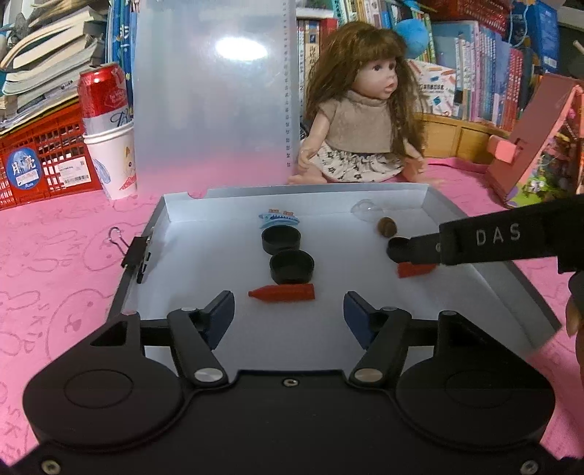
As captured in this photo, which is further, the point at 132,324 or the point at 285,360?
the point at 285,360

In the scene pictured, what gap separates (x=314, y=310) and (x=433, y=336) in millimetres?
108

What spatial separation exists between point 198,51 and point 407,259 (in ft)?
1.159

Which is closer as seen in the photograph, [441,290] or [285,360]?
[285,360]

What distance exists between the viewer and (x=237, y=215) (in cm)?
27.0

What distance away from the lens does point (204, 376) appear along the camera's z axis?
0.192ft

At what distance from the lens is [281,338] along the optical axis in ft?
0.542

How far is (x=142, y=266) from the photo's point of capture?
0.183 metres

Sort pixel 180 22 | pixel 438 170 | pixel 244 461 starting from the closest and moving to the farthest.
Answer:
pixel 244 461, pixel 180 22, pixel 438 170

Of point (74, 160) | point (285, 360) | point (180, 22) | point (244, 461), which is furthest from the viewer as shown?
point (74, 160)

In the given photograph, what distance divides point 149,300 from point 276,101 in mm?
278

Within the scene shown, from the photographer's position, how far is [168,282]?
0.197m

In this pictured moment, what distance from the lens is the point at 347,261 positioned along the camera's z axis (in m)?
0.227

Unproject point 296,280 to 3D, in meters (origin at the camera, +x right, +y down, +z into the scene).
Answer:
(0.004, 0.036, 0.197)

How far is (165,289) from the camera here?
7.47 inches

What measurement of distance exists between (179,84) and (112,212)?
188mm

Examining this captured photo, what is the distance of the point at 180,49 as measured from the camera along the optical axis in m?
0.285

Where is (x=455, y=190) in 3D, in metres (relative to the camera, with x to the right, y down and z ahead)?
(0.260, -0.063, 0.372)

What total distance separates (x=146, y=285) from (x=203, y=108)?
239mm

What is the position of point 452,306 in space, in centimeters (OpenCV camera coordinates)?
(13.1, 6.1, 18.6)

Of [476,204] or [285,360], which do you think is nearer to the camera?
[285,360]

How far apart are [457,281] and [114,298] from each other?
0.881 ft

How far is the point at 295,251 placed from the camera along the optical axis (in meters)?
0.220
